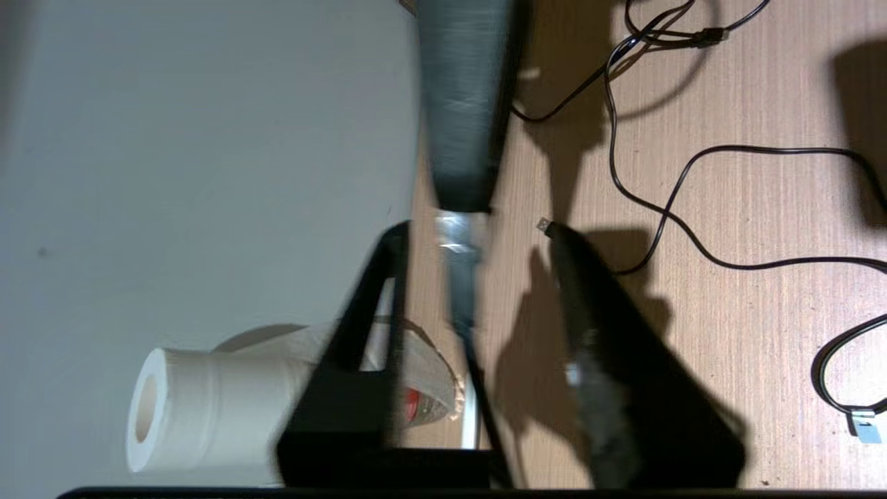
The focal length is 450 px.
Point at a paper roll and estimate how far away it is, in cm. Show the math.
Location: (211, 406)
Endpoints: (214, 466), (222, 353)
Span in the image = sqrt((222 - 214)^2 + (466 - 353)^2) = 113 px
Physical span ≈ 7.7 cm
Distance = focal length * physical span / span in the image = 450 * 7.7 / 113 = 30.7 cm
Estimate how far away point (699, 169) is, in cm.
33.7
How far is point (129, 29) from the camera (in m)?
0.38
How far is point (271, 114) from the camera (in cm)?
47.1
